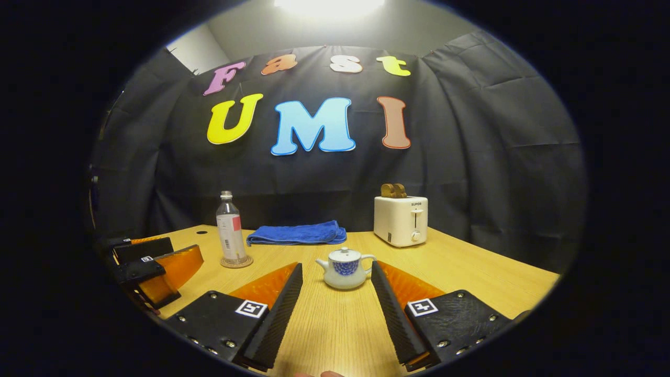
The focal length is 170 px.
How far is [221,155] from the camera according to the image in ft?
2.03

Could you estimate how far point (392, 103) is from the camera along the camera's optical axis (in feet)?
2.21

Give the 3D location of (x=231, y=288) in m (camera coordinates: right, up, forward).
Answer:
(-0.197, -0.204, 0.216)

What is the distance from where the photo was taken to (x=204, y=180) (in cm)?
62.6

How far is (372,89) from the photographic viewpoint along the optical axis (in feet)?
2.19

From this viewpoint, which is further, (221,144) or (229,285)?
(221,144)

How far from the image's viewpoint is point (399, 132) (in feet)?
2.22

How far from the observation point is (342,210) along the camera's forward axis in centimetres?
65.5

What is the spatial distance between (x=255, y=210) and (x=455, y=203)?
0.87 metres

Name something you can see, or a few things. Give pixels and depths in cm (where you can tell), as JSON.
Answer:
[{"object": "boxy white toaster", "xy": [401, 221], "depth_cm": 43.2}, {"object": "pale wood-grain desk", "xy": [335, 324]}, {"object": "folded blue towel", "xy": [297, 233], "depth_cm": 54.4}]

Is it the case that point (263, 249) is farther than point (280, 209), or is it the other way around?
point (280, 209)

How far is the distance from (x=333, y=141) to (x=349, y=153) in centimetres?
8.8

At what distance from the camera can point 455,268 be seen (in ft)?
0.86

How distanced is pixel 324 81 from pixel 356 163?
1.661ft

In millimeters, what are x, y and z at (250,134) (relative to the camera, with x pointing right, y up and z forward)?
(-377, 290, 625)

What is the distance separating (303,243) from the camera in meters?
0.51

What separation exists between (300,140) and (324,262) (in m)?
0.54
